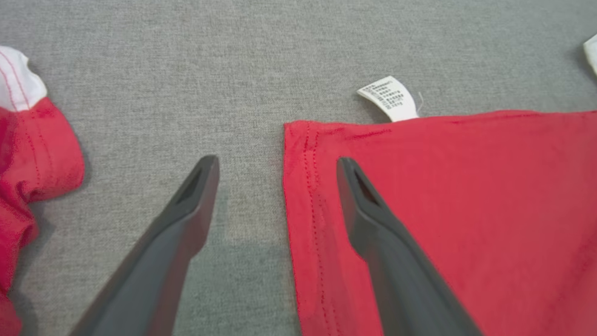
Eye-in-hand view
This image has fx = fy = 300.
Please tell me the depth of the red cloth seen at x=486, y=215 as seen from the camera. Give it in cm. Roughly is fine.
17 cm.
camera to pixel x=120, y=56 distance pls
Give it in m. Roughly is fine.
0.15 m.
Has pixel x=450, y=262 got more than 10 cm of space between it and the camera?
Yes.
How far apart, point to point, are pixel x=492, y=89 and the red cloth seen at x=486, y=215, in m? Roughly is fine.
0.09 m.
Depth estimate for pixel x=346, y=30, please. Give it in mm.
196 mm.
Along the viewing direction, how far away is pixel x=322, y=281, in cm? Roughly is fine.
14 cm.
